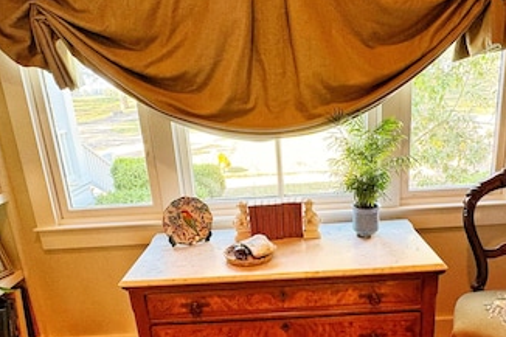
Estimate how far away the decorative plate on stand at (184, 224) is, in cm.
172.4
